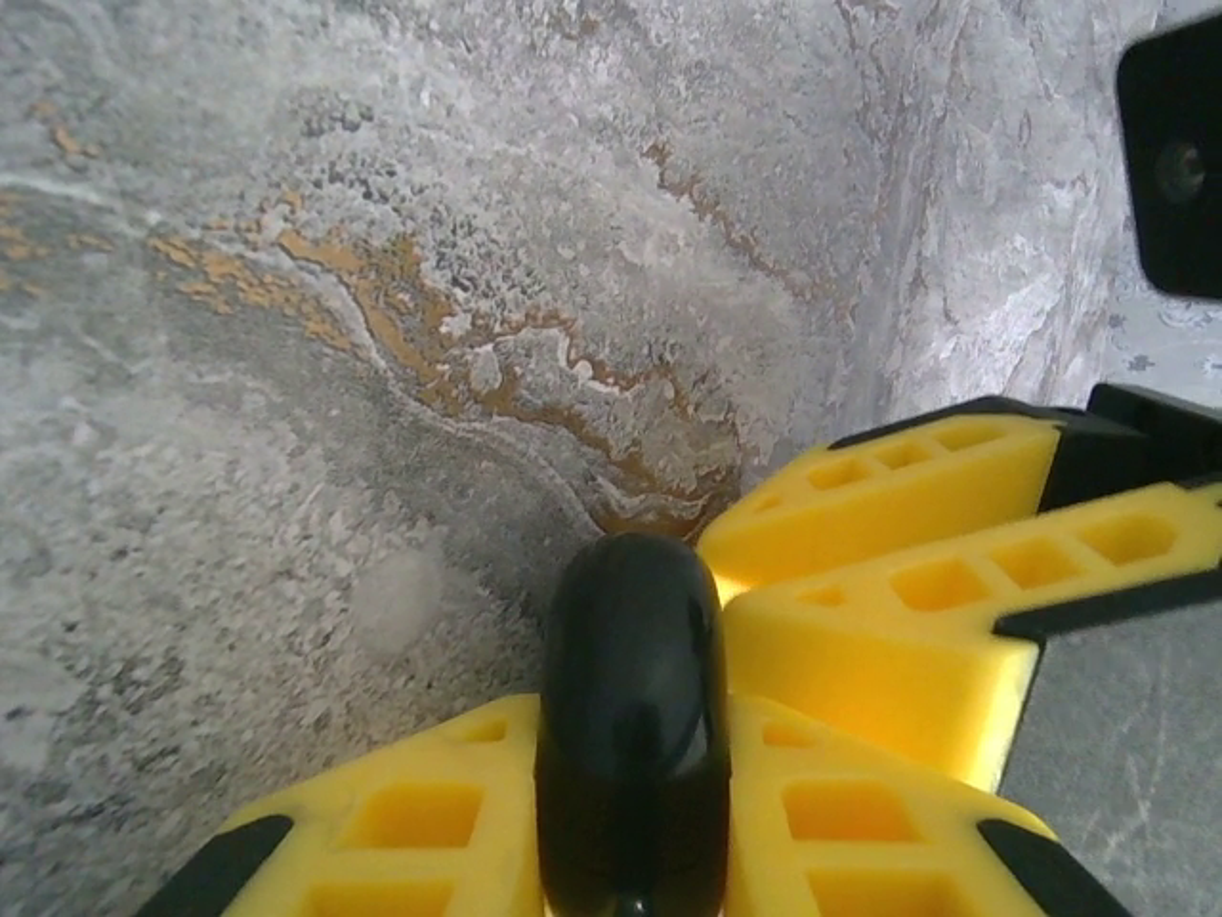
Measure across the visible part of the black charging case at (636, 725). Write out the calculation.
Actual size ≈ 1.8 cm
Edge pixels: (541, 725), (724, 725)
Apparent size = 724 - 541 = 183 px
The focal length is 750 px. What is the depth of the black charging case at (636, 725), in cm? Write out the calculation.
Distance = focal length × actual size / apparent size = 750 × 1.8 / 183 = 7.4 cm
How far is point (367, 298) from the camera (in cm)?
7.7
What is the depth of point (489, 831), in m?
0.062
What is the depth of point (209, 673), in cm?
7.1
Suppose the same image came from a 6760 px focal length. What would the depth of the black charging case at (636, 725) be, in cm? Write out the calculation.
Distance = focal length × actual size / apparent size = 6760 × 1.8 / 183 = 66.5 cm
